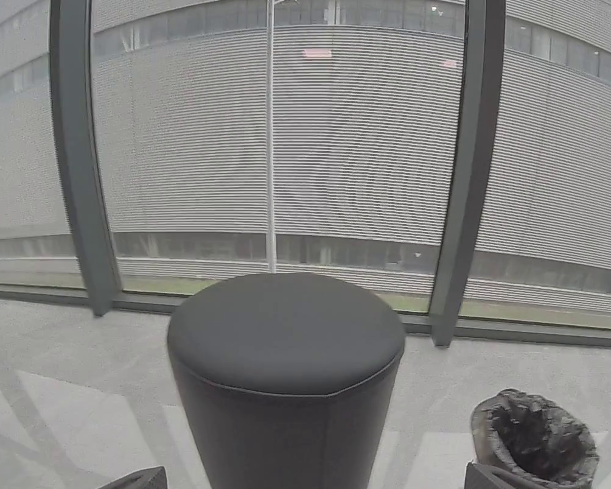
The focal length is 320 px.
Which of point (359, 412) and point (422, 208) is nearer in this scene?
point (359, 412)

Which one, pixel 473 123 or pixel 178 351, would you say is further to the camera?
pixel 473 123

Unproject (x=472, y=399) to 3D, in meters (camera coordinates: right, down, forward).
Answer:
(0.511, 0.451, 0.801)

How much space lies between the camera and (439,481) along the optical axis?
550 mm

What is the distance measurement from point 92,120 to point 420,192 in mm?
1308

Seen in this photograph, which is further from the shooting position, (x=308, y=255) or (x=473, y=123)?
(x=308, y=255)

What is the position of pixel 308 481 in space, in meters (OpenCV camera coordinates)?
(0.002, 0.289, 0.319)

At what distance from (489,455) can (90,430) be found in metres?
0.948

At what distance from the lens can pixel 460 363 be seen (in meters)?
0.970

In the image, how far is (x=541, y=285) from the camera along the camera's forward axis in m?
1.089

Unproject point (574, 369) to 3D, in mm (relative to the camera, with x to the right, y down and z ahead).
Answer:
(1034, 426, 899)

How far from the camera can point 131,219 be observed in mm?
1262

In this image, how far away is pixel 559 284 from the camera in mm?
1073

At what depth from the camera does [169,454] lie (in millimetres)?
614

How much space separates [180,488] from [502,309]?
1.289 metres

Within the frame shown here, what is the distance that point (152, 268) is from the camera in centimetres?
132.7

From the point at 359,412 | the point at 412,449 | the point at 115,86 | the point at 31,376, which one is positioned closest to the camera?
the point at 359,412

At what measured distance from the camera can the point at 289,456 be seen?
30.2 cm

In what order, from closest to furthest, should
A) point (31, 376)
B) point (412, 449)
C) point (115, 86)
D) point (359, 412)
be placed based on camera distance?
1. point (359, 412)
2. point (412, 449)
3. point (31, 376)
4. point (115, 86)

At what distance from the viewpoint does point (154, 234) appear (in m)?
1.269

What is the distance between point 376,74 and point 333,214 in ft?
1.616

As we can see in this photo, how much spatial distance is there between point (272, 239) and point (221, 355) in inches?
34.98

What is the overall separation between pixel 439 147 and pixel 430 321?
25.27 inches
